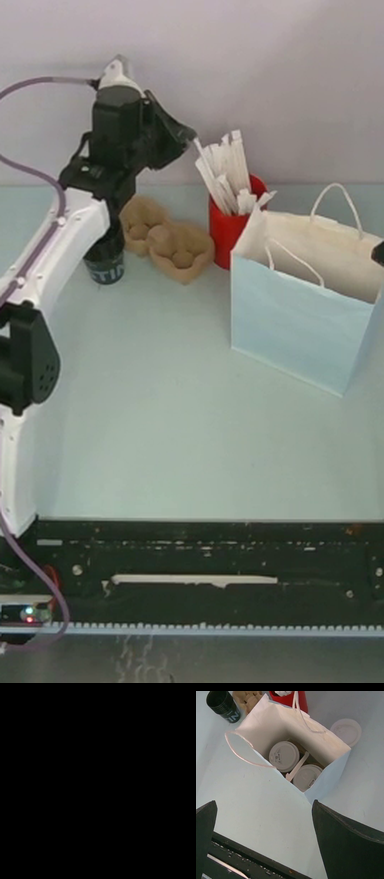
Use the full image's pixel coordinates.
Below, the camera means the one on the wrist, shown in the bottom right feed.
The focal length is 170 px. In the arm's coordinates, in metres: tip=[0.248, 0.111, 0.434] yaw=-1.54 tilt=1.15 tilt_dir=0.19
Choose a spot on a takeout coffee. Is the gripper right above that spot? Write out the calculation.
Takeout coffee: pixel (283, 756)
Going straight down, the gripper lands at: (308, 819)
Gap right in the image ~ -0.049 m
Gap up in the image ~ 0.177 m
Image right, in the arm's axes = (cos(yaw), sin(yaw)) = (cos(-1.54), sin(-1.54)) = (0.031, -1.000)
Image up, in the arm's axes = (-sin(yaw), cos(yaw)) = (1.000, 0.031)
Move = gap right * image right + gap up * image up = -0.049 * (0.031, -1.000) + 0.177 * (1.000, 0.031) = (0.175, 0.054) m
Target = tip + move = (0.248, 0.111) + (0.175, 0.054) = (0.423, 0.165) m
Length of the move = sqrt(0.175**2 + 0.054**2) = 0.183 m
Lined up (within 0.02 m)? 0.183 >= 0.02, so no
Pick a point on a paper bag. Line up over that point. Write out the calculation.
Paper bag: pixel (271, 722)
Going straight down, the gripper lands at: (308, 819)
Gap right in the image ~ -0.063 m
Gap up in the image ~ 0.238 m
Image right, in the arm's axes = (cos(yaw), sin(yaw)) = (cos(-1.54), sin(-1.54)) = (0.031, -1.000)
Image up, in the arm's axes = (-sin(yaw), cos(yaw)) = (1.000, 0.031)
Move = gap right * image right + gap up * image up = -0.063 * (0.031, -1.000) + 0.238 * (1.000, 0.031) = (0.236, 0.070) m
Target = tip + move = (0.248, 0.111) + (0.236, 0.070) = (0.484, 0.181) m
Length of the move = sqrt(0.236**2 + 0.070**2) = 0.246 m
Lined up to begin with (within 0.02 m)? 0.246 >= 0.02, so no
